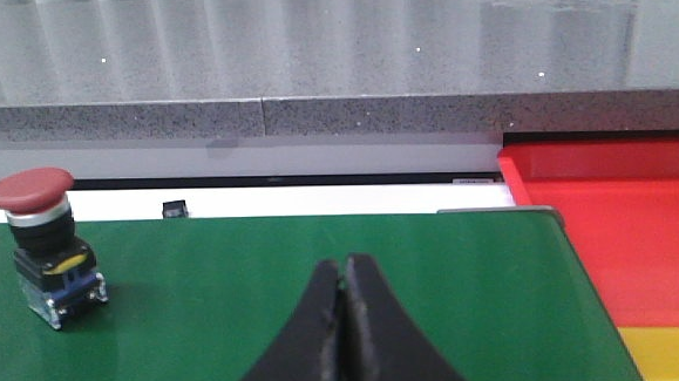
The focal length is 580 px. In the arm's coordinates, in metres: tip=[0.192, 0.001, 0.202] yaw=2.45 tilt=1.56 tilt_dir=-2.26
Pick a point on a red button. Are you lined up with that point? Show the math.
Red button: at (33, 190)
Spot straight below the gripper: below the image
Offset right in the image ≈ -0.154 m
Offset up in the image ≈ 0.149 m
Image right, in the arm's axes = (cos(yaw), sin(yaw)) = (cos(2.45), sin(2.45)) = (-0.770, 0.638)
Image up, in the arm's axes = (-sin(yaw), cos(yaw)) = (-0.638, -0.770)
Move = offset right × image right + offset up × image up = -0.154 × (-0.770, 0.638) + 0.149 × (-0.638, -0.770) = (0.024, -0.213) m
Target = tip + move = (0.192, 0.001) + (0.024, -0.213) = (0.216, -0.212) m
Distance to move = √(0.024² + (-0.213)²) = 0.214 m
Lined up (within 0.02 m)? 0.214 ≥ 0.02, so no
